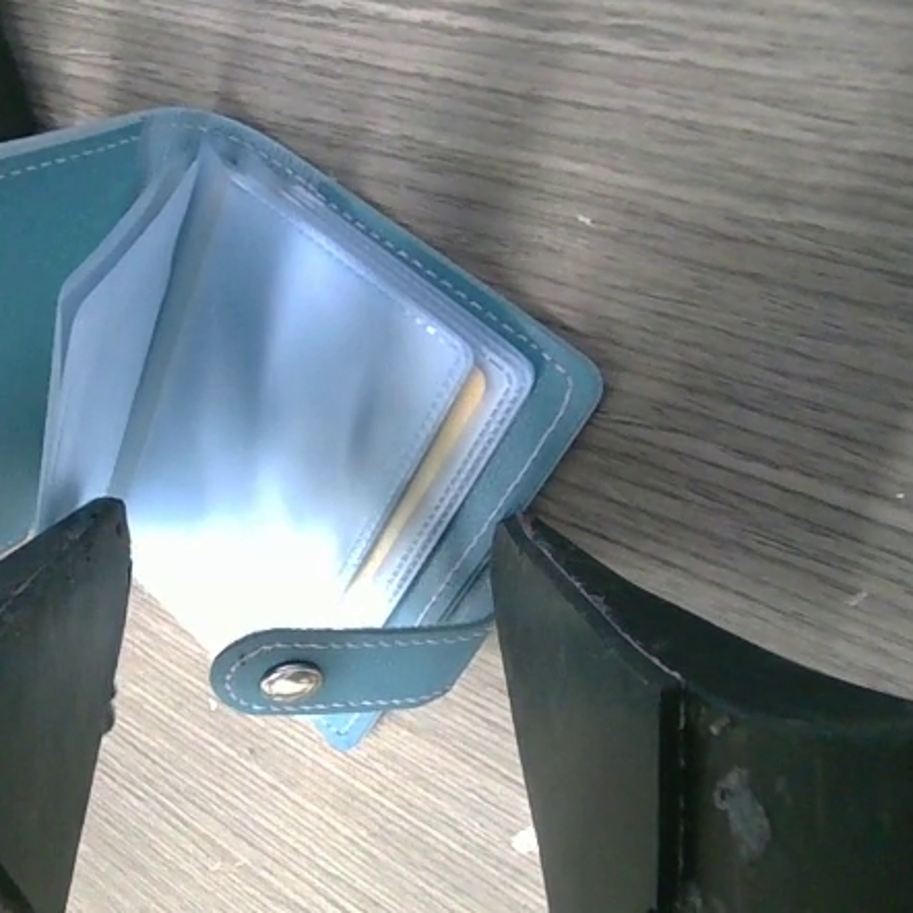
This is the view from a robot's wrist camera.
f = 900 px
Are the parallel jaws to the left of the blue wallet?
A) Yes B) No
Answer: B
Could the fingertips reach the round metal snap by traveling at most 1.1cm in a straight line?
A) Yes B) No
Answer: B
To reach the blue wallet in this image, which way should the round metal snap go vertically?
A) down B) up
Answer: B
